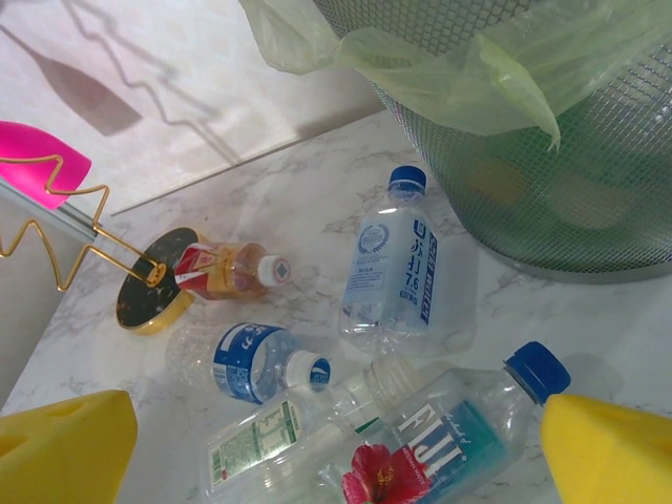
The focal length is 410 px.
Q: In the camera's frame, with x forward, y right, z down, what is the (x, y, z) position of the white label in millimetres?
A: 266, -40, 120
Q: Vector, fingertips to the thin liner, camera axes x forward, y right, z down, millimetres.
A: 48, 36, -102
